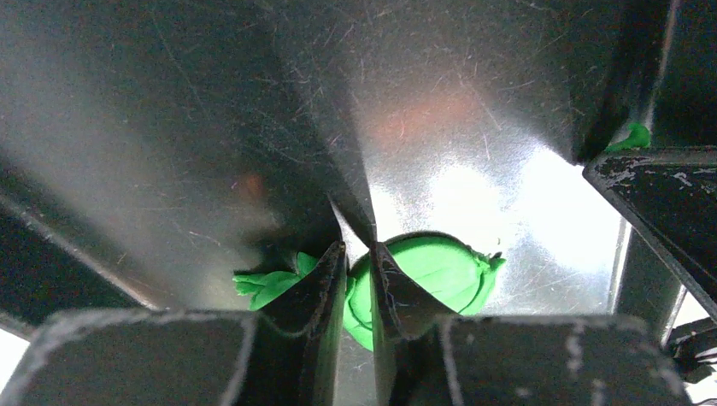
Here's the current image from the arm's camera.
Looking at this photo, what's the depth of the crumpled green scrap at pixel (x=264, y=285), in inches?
5.9 inches
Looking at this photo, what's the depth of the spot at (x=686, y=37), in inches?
4.5 inches
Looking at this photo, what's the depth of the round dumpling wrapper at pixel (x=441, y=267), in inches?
6.4 inches
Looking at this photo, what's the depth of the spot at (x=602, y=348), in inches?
1.3 inches
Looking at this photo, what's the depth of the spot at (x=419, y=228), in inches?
6.0 inches
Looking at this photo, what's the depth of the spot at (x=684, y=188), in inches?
4.6 inches
